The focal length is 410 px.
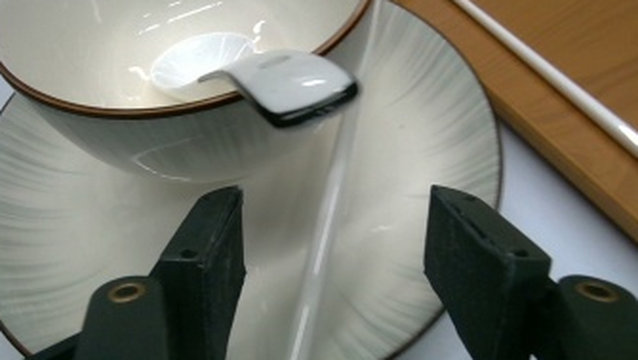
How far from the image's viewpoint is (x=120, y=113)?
9.1 centimetres

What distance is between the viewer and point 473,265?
0.079 m

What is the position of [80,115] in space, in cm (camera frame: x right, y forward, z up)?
(-5.5, 9.2, 1.5)

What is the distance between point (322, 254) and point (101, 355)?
0.097 metres

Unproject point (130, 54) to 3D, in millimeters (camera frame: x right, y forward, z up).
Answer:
(-72, 155, 48)

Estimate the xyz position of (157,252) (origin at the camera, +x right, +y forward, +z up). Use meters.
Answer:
(-0.059, 0.146, -0.026)

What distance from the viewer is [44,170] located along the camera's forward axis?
0.154m

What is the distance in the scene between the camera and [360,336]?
116 mm

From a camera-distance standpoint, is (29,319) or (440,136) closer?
(29,319)

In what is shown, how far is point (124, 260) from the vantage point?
144mm

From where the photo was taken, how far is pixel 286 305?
5.25 inches

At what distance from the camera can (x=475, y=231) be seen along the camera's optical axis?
8.1 cm

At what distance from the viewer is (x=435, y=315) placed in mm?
108

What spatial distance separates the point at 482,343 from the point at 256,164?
0.074 meters

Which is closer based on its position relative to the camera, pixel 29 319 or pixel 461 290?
pixel 461 290

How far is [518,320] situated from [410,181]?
0.286 ft

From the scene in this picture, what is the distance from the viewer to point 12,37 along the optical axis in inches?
4.54

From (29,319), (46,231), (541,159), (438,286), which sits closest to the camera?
(438,286)

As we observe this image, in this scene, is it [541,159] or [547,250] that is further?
[541,159]

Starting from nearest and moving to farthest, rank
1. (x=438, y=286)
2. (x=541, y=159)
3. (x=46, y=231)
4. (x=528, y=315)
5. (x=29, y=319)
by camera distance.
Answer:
1. (x=528, y=315)
2. (x=438, y=286)
3. (x=29, y=319)
4. (x=46, y=231)
5. (x=541, y=159)

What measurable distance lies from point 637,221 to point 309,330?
0.113 meters

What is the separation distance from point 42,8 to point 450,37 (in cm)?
16.9

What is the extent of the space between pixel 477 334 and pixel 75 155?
0.161 m
